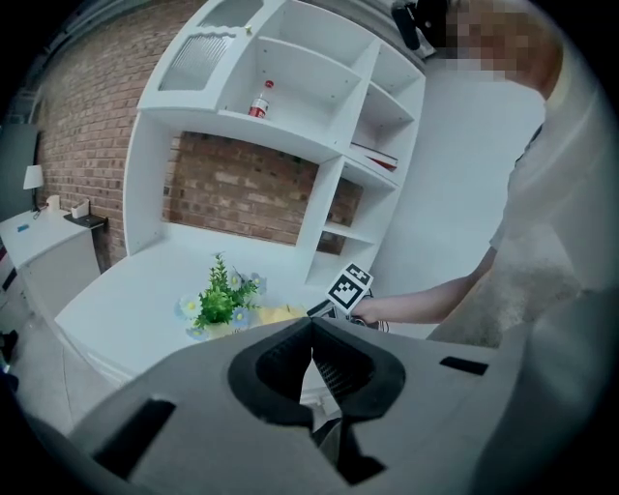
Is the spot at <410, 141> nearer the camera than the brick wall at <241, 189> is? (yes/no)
yes
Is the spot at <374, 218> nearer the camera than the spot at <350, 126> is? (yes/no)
no
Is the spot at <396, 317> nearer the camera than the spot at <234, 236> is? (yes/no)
yes
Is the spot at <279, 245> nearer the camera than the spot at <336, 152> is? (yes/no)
no
